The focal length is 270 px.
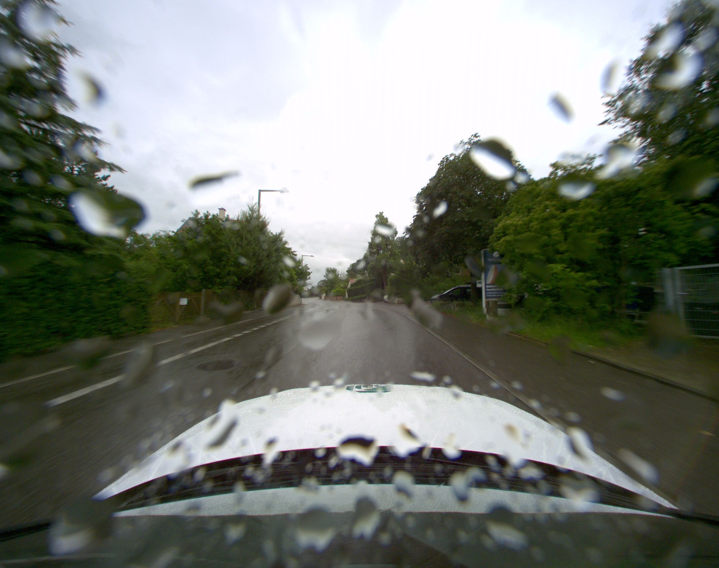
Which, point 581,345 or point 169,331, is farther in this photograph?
point 169,331

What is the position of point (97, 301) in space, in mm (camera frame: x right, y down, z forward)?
(-6813, 494, 6866)

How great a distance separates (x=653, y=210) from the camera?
22.1ft

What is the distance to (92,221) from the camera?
22.7 ft

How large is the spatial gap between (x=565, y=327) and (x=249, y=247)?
12.9 meters

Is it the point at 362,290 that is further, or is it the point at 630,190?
the point at 362,290

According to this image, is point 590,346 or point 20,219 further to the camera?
point 20,219

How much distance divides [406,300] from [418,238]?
16138 mm

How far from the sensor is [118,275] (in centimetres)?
746

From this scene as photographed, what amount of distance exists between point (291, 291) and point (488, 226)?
21.9 metres

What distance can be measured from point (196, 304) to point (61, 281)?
534cm

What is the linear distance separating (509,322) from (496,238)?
369 centimetres

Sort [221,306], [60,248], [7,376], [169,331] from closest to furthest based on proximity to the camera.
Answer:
[7,376] < [60,248] < [169,331] < [221,306]

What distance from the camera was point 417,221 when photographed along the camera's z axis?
14622mm

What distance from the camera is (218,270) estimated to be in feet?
42.4

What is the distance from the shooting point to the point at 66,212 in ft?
20.2

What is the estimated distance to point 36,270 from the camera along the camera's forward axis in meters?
5.67

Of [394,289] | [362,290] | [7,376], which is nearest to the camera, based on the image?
[7,376]

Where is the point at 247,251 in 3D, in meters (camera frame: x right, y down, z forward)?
(-5.95, -1.53, 13.70)

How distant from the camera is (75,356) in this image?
6368 mm

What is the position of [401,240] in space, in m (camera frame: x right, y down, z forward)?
(2.43, -2.70, 17.64)

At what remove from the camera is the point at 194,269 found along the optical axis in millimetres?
12412

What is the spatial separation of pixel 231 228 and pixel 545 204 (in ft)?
45.9
